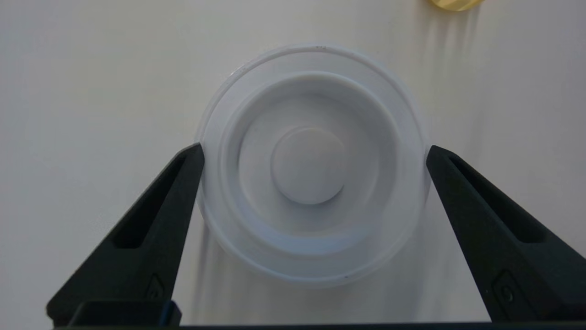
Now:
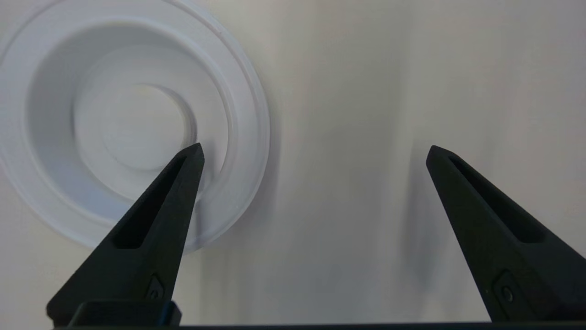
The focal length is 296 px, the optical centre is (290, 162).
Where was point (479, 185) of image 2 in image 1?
on the gripper
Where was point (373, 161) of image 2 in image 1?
hidden
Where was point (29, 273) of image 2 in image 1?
hidden
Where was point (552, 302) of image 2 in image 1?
on the gripper
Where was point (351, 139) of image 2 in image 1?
hidden
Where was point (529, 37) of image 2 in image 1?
out of view
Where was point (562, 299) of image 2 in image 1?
on the gripper
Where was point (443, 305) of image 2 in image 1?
out of view
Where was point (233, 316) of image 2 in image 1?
out of view
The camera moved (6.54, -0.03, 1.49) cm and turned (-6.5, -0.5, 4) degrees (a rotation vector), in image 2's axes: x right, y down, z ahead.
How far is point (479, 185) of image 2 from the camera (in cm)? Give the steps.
In image 1: it moves with the camera, so can't triangulate
Depth by eye ≈ 9.5 cm
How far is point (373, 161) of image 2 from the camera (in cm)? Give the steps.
In image 1: hidden, so can't triangulate
Depth by eye ≈ 17.0 cm
